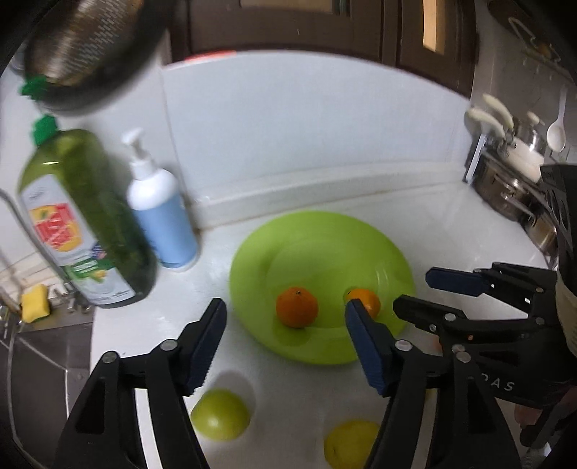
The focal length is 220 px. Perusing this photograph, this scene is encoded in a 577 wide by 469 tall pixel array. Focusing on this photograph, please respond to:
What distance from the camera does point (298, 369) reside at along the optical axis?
192 mm

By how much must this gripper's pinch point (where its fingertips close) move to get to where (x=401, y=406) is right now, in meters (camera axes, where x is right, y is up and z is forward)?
(0.034, -0.012, -0.086)

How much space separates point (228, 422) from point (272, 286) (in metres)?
0.160

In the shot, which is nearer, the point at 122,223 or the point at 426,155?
the point at 122,223

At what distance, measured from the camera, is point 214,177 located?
298mm

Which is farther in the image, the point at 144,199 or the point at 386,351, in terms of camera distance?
the point at 144,199

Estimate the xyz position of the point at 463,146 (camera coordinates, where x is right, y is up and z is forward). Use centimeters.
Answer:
(49.5, 27.5, 42.1)

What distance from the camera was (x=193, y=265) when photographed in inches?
11.12

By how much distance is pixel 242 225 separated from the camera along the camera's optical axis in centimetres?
34.4

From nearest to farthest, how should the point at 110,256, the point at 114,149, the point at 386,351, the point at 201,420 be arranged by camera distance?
the point at 386,351 < the point at 201,420 < the point at 110,256 < the point at 114,149

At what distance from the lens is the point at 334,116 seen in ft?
0.951

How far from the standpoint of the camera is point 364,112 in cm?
29.7

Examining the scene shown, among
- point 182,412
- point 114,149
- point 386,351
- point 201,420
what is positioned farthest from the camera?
point 114,149

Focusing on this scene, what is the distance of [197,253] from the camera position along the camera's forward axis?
28.5 cm

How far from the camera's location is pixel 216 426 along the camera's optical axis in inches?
4.64

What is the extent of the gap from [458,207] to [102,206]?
0.629 metres

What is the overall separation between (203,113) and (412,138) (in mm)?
389

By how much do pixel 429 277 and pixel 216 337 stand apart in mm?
168

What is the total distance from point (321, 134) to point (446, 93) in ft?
1.074

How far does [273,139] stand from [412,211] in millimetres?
288

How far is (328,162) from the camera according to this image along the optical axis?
1.135 feet

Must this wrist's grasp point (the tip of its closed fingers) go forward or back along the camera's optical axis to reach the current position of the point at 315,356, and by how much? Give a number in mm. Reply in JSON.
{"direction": "forward", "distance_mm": 55}

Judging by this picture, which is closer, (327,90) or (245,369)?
(245,369)

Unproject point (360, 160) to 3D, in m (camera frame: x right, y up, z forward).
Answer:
(0.134, 0.153, 0.362)

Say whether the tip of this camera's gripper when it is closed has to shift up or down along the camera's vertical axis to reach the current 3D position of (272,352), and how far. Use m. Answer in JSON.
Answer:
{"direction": "down", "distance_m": 0.074}

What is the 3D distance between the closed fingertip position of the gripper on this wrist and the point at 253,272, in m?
0.134

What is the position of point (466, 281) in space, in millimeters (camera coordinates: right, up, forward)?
(140, -28, 128)
